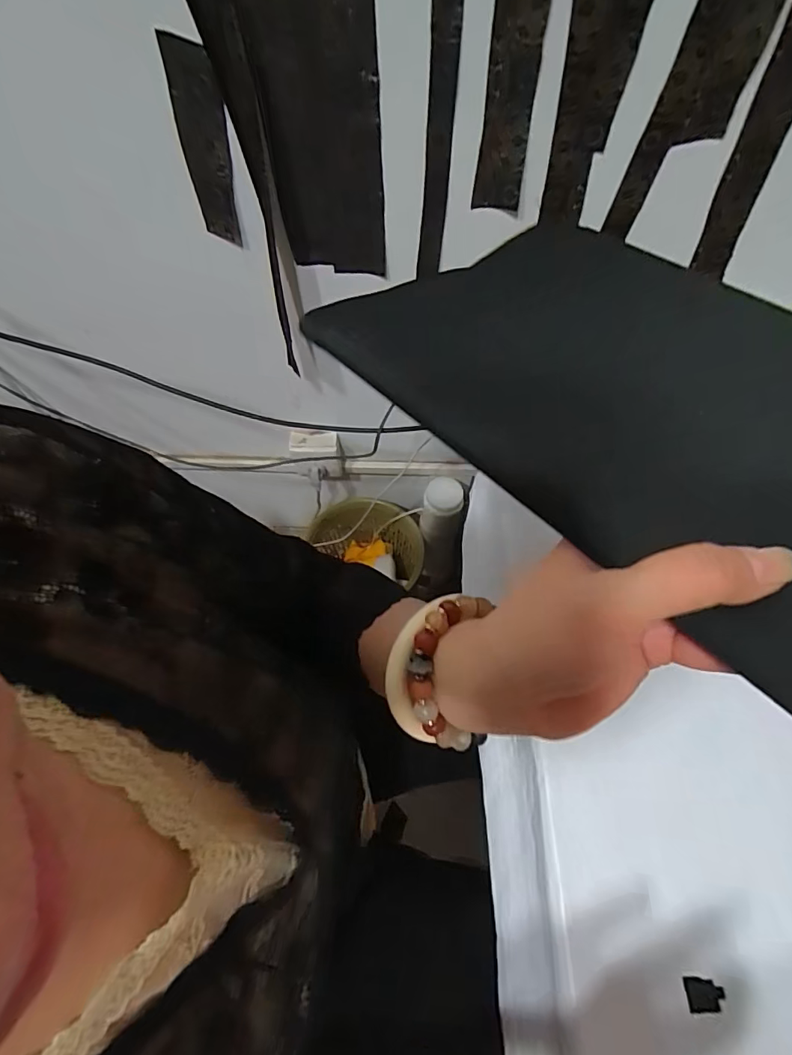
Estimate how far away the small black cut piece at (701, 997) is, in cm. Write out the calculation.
Edge pixels: (685, 995), (726, 995)
Physical span ≈ 3.0 cm
Span in the image = 726 - 685 = 41 px
Focal length ≈ 480 px
Depth = focal length × physical span / span in the image = 480 × 3.0 / 41 = 35.1 cm
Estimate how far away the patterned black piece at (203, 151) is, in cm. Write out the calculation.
Edge pixels: (182, 37), (228, 241)
Physical span ≈ 21.3 cm
Span in the image = √((228 - 182)² + (241 - 37)²) = 209 px
Depth = focal length × physical span / span in the image = 480 × 21.3 / 209 = 48.9 cm
